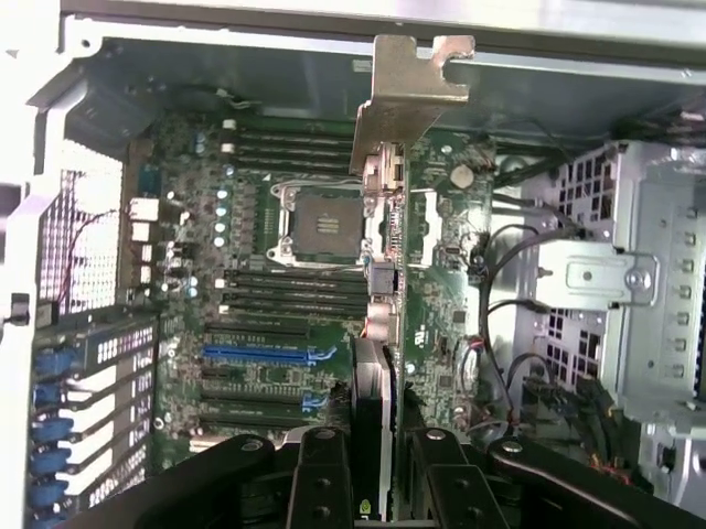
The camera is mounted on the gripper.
**Width of the silver bracket @ (585,276) please.**
Somewhere near 4.8 centimetres.

**How far from the camera would you say the motherboard @ (256,269) is?**
Estimated at 38.0 centimetres.

**How long is the silver bracket @ (585,276) physically?**
8.6 centimetres or so.

**Depth estimate for the silver bracket @ (585,276), please.**
Approximately 30.4 centimetres.

